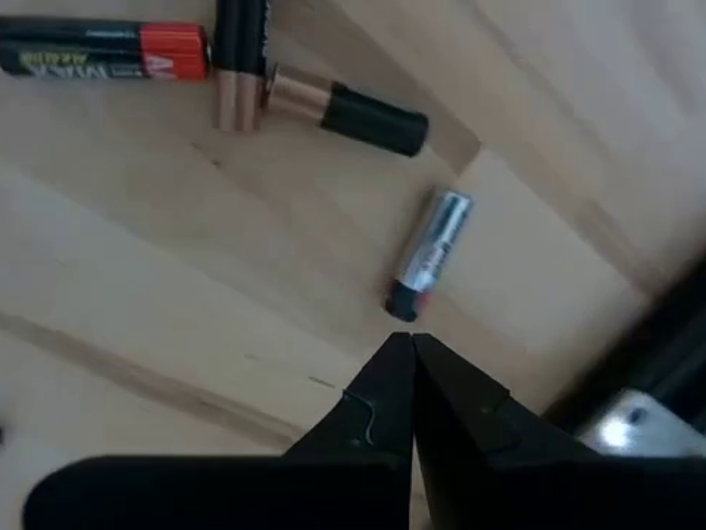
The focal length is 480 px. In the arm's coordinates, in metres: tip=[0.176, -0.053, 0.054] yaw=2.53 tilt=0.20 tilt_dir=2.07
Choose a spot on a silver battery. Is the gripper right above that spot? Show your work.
Silver battery: at (422, 253)
Spot straight below the gripper: (363, 241)
Offset right in the picture: about 0.020 m
Offset up in the picture: about -0.004 m
Picture right, in the arm's axes = (cos(yaw), sin(yaw)) = (cos(2.53), sin(2.53)) = (-0.819, 0.574)
Picture up, in the arm's axes = (-sin(yaw), cos(yaw)) = (-0.574, -0.819)
Move = offset right * picture right + offset up * picture up = 0.020 * (-0.819, 0.574) + (-0.004) * (-0.574, -0.819) = (-0.014, 0.015) m
Goal = tip + move = (0.176, -0.053) + (-0.014, 0.015) = (0.162, -0.038) m
Distance to move = sqrt((-0.014)^2 + 0.015^2) = 0.021 m
Lined up (within 0.02 m)? 0.021 >= 0.02, so no
